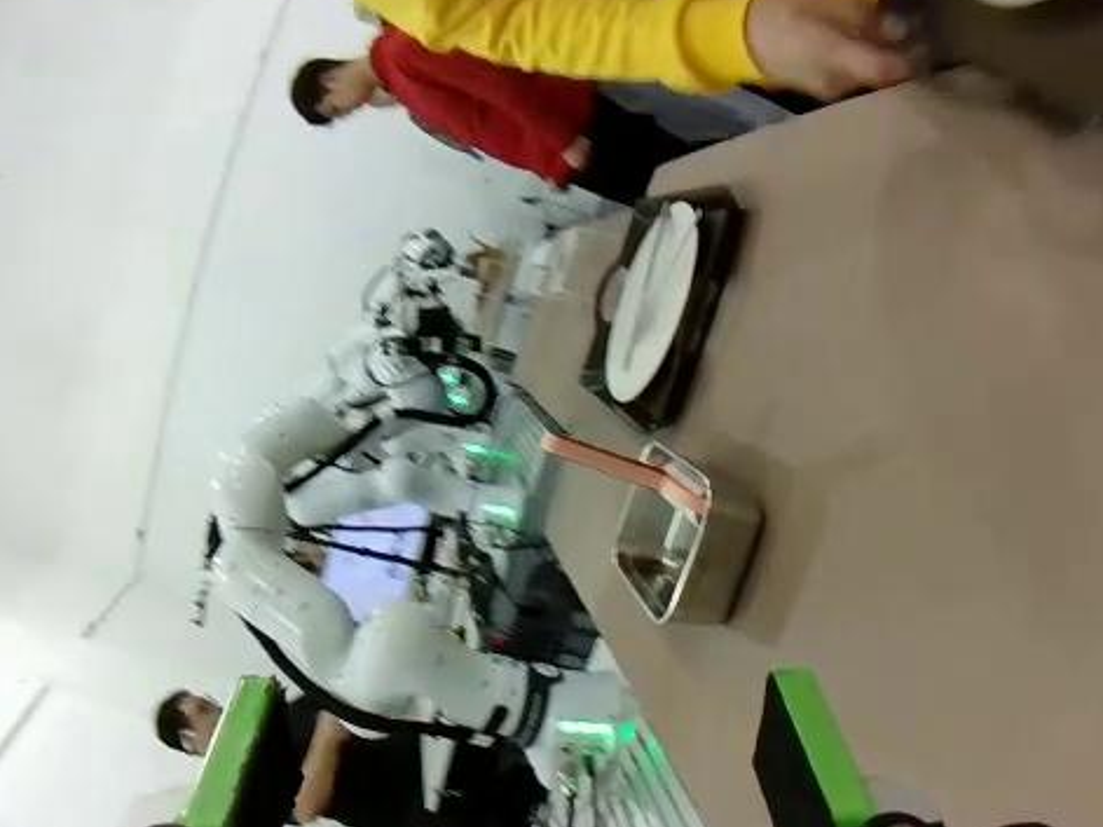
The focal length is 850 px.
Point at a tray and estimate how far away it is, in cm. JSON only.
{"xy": [659, 406], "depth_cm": 93.7}
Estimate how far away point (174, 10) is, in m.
3.744
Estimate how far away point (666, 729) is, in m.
0.731
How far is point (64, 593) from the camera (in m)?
4.204
